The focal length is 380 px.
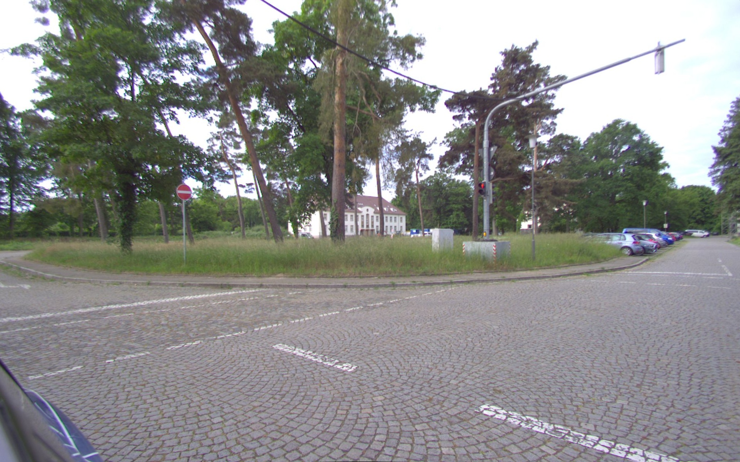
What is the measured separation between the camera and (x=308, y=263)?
13.7 metres

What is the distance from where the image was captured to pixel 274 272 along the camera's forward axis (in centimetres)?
1337

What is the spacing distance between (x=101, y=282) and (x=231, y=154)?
46.1 metres

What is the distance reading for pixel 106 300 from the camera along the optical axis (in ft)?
30.7

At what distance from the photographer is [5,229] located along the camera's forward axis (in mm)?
70324

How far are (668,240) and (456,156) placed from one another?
27.1 metres

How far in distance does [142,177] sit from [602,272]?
20484 millimetres

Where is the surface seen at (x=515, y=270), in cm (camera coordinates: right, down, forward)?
(575, 151, 1466)

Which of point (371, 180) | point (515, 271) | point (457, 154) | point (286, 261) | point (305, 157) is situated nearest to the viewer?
point (286, 261)

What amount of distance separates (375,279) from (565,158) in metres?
67.6

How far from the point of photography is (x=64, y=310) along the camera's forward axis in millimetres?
8172

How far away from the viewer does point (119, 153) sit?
15.5 metres

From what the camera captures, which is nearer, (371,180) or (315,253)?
(315,253)

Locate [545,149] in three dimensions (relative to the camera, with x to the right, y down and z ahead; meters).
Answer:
(32.68, -14.01, 69.47)

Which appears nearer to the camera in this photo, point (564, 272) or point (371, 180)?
point (564, 272)

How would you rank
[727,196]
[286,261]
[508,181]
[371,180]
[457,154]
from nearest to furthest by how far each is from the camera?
[286,261] < [371,180] < [508,181] < [457,154] < [727,196]

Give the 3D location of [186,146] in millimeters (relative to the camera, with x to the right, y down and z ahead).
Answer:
(-7760, -3537, 16765)

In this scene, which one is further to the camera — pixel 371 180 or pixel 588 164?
pixel 588 164

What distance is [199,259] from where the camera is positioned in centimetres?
1429

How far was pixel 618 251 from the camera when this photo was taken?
22.1 m

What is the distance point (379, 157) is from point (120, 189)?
39.1 ft

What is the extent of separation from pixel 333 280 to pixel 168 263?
22.6 feet

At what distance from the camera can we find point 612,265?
17.3 metres
